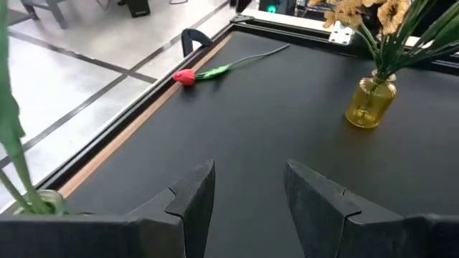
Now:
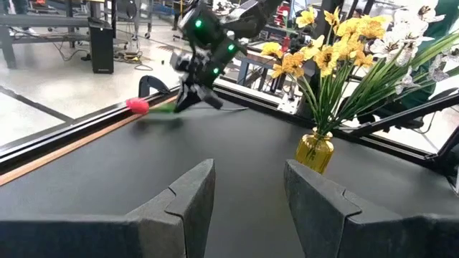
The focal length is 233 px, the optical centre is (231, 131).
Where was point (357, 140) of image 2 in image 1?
[429, 66]
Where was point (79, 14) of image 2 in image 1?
out of view
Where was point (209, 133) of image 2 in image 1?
[256, 85]
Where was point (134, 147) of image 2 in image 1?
[187, 113]
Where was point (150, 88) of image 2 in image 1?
[193, 42]
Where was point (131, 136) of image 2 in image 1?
[182, 102]
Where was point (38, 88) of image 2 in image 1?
[91, 44]
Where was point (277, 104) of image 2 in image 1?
[328, 34]
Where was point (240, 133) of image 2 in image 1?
[288, 80]
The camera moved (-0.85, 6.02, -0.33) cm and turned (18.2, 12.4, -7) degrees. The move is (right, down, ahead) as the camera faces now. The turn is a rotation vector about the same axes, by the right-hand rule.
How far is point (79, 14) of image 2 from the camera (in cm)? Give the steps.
Match in image 1: out of view, so can't triangulate
Depth by eye ≈ 333.8 cm
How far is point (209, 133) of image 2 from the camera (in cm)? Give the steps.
Match in image 1: (256, 85)
Lens distortion: small
With the camera's turn undone = (256, 85) rotated by (-18.2, -12.4, 7) degrees = (206, 160)
Disparity in y = 160 - 133 = 27 px
Pixels from centre = 160 - 131 = 29 px
Depth = (focal length × move down - pixels from centre × move ahead) / disparity = (233 × 6.02 - 29 × (-0.33)) / 27 = (1402.66 - (-9.57)) / 27 = 1412.23 / 27 = 52.3 cm
